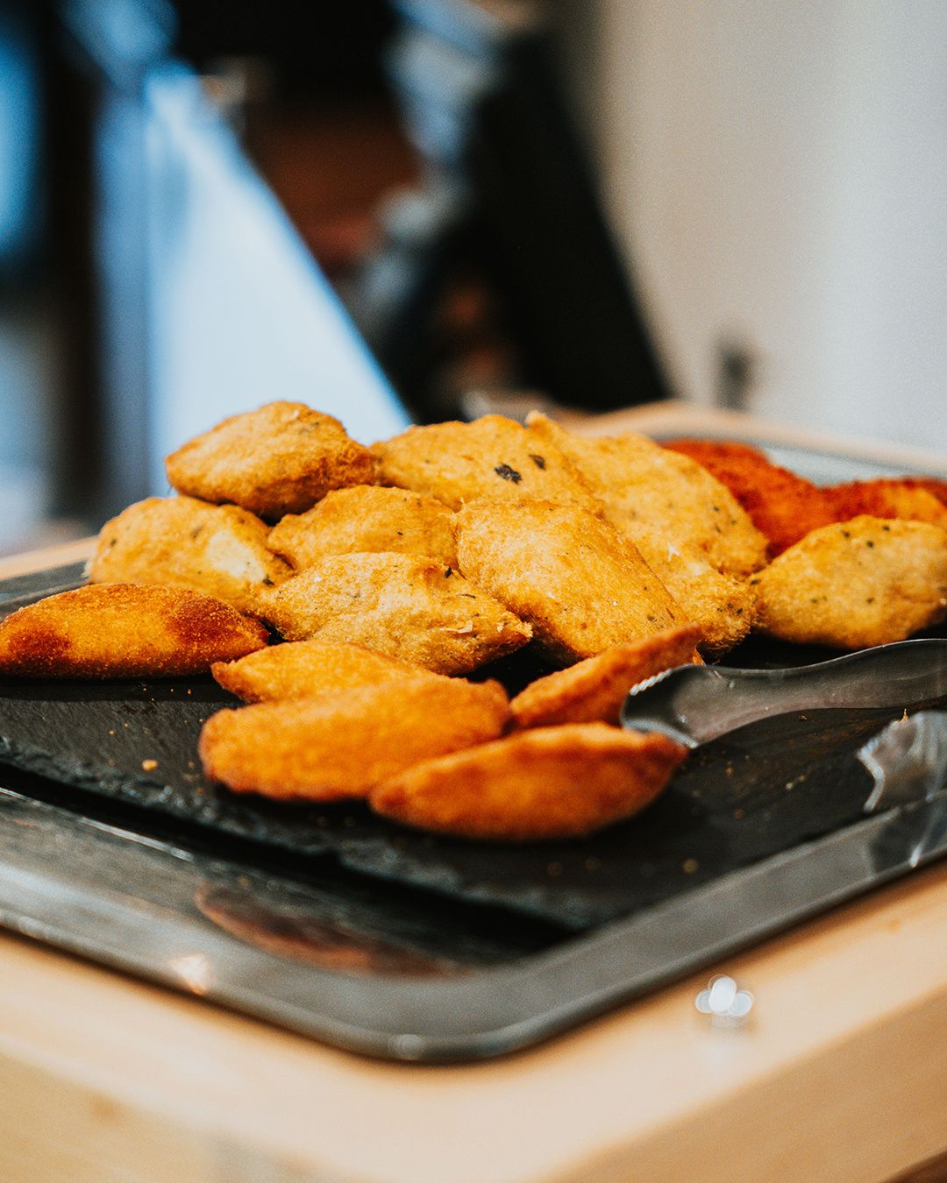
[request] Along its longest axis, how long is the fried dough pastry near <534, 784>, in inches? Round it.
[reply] 3 inches.
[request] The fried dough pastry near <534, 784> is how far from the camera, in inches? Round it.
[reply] 22 inches.
